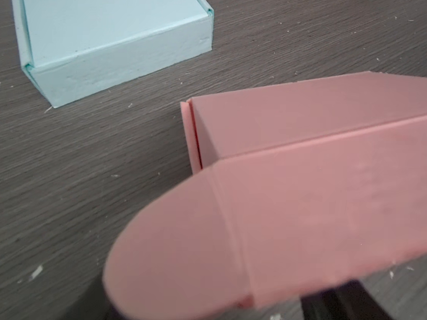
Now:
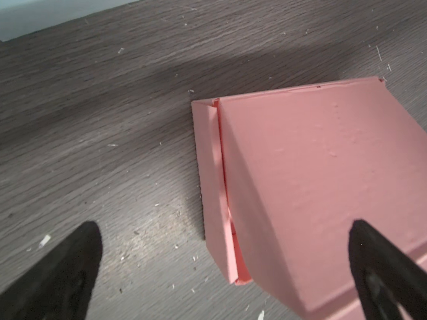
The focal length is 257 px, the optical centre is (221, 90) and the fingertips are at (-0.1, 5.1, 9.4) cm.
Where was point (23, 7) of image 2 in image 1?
[61, 65]
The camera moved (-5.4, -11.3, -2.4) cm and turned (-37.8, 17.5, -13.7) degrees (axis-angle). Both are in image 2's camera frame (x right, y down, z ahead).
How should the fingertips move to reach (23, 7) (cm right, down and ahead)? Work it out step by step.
Same point in image 1: (61, 65)
Lens distortion: small
Corrected for the turn = (61, 65) rotated by (37.8, -17.5, 13.7) degrees = (-184, -333)
Shift in y = -333 - 7 = -340 px
Pixels from centre = -333 - 90 = -423 px
Depth = (focal length * move down - pixels from centre * move ahead) / shift = (257 * (-11.3) - (-423) * (-2.4)) / (-340) = (-2904.1 - 1015.2) / (-340) = -3919.3 / (-340) = 11.5 cm
Right of the camera ~ -8.9 cm
Down from the camera ~ -3.5 cm
Offset = (right, down, depth) - fingertips = (-8.9, -3.5, 11.5) - (-0.1, 5.1, 9.4) = (-8.8, -8.6, 2.1) cm
If I closed now, would that point be between the fingertips? no
